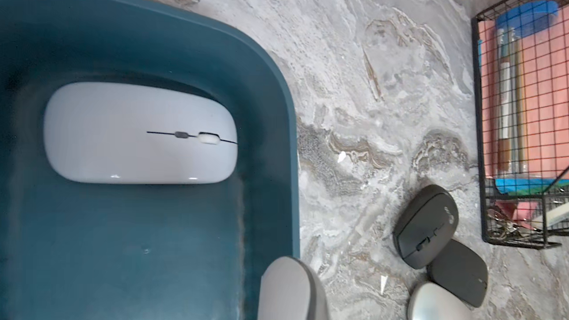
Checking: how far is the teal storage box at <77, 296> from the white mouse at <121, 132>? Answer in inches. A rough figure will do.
approximately 4in

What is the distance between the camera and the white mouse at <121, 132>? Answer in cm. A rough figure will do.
approximately 17cm

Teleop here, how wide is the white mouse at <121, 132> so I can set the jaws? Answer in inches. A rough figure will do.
approximately 2in

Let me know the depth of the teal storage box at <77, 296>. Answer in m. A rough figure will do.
approximately 0.18m

